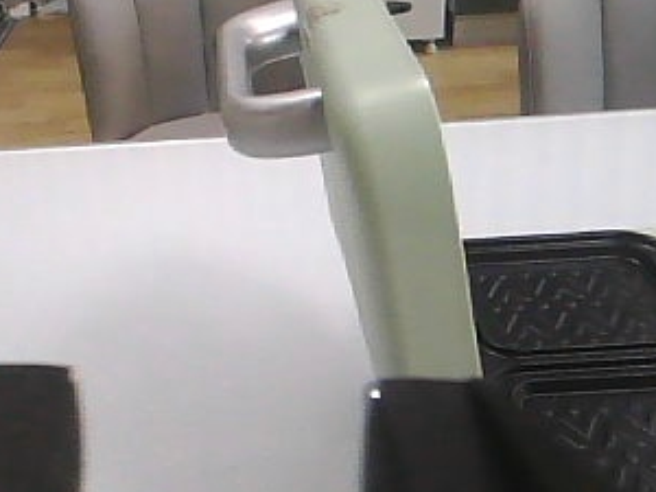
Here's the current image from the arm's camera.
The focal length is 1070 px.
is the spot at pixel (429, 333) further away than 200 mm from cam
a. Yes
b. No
a
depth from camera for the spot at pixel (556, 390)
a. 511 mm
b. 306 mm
a
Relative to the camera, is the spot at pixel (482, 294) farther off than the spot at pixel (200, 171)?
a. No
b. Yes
a
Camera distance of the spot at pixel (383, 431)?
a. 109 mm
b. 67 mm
a
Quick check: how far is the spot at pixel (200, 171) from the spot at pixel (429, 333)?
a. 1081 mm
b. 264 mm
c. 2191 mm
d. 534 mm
d
